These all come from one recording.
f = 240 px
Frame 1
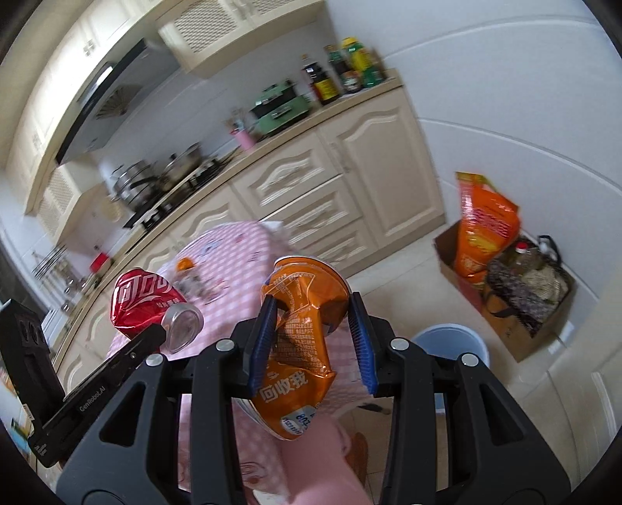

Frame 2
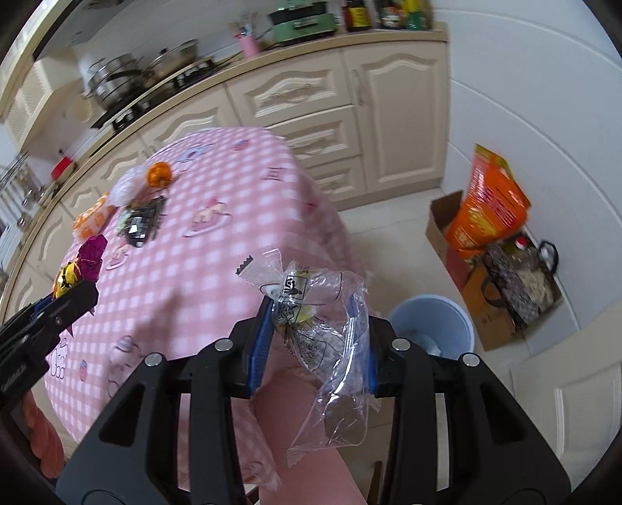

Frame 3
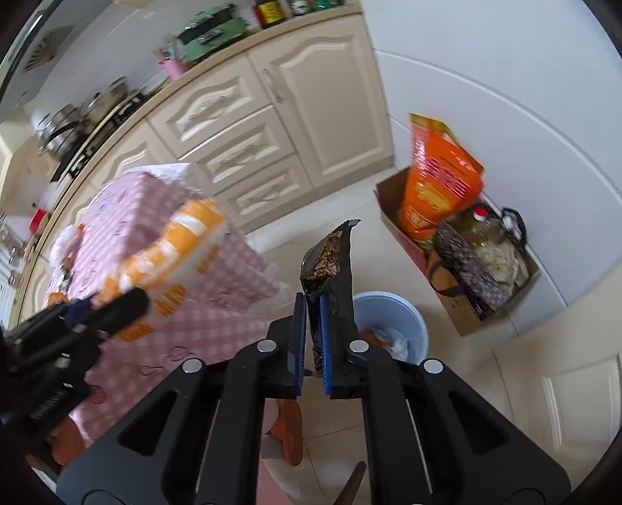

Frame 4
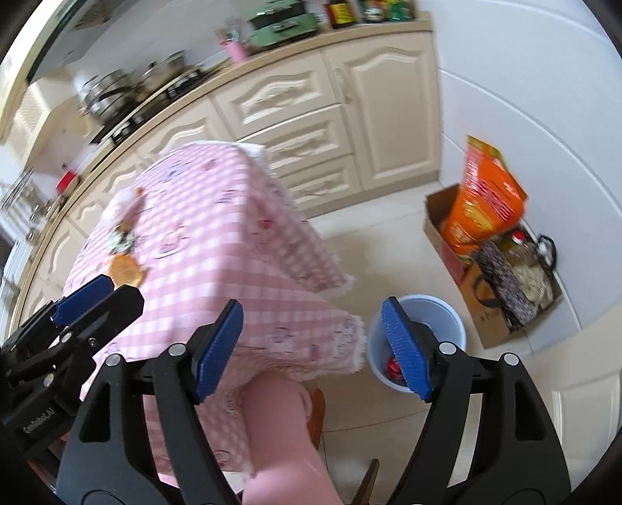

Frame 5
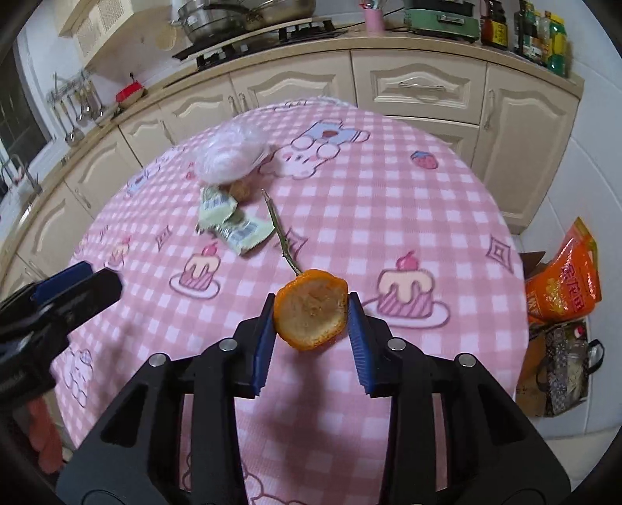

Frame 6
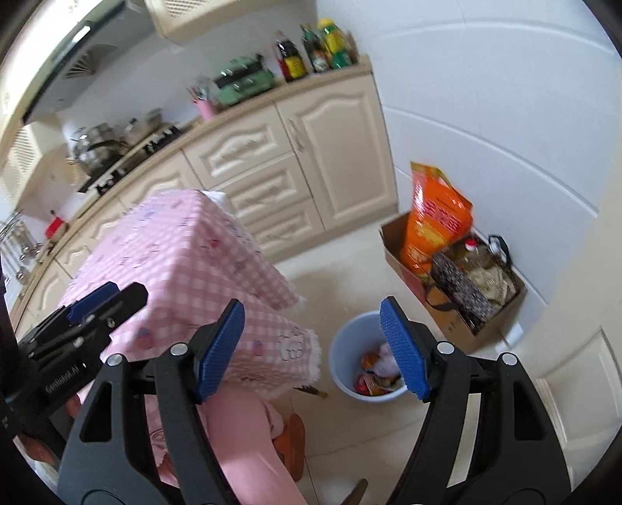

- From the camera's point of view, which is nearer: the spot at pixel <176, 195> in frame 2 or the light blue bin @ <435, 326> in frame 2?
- The spot at pixel <176, 195> in frame 2.
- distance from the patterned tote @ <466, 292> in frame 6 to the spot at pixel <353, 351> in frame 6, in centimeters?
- 37.5 cm.
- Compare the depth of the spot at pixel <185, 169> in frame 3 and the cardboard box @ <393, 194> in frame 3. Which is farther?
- The cardboard box @ <393, 194> in frame 3.
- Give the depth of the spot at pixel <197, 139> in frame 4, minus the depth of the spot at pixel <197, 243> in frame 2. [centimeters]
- 57.8 cm.
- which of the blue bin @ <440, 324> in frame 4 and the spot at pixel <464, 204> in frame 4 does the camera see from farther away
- The spot at pixel <464, 204> in frame 4.
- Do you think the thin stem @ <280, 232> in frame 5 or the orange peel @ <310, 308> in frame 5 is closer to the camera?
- The orange peel.
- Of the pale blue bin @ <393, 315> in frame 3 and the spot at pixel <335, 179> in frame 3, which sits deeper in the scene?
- The spot at pixel <335, 179> in frame 3.
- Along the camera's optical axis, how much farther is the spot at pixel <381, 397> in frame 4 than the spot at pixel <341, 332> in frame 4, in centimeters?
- 26.3 cm.
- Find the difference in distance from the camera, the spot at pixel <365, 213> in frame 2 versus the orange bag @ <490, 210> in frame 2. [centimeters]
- 50.9 cm.
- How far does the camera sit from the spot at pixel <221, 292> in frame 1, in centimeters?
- 33.5 cm.
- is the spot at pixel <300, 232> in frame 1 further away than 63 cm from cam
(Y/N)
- Y.
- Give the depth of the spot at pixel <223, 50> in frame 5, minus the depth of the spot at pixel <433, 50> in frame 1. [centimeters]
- 18.1 cm.
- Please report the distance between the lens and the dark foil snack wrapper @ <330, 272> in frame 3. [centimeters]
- 12.5 cm.
